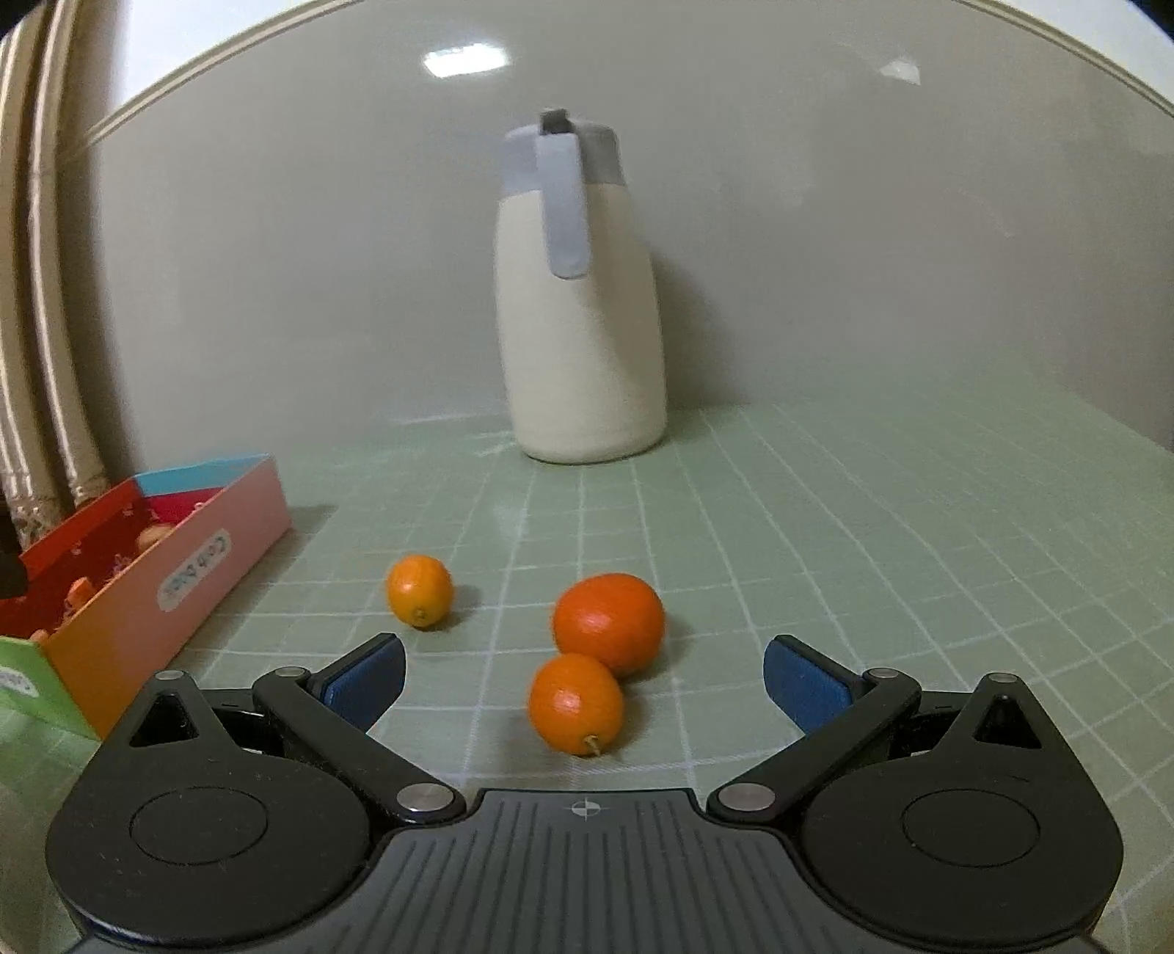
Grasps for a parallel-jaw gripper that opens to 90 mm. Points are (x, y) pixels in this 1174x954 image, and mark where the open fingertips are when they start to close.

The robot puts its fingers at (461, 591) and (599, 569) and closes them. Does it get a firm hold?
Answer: No

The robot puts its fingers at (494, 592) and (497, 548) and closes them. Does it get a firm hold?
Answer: No

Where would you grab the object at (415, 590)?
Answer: [[358, 619], [495, 603]]

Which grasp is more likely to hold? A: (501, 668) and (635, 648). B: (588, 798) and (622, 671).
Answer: B

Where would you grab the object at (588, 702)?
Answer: [[503, 737], [657, 711]]

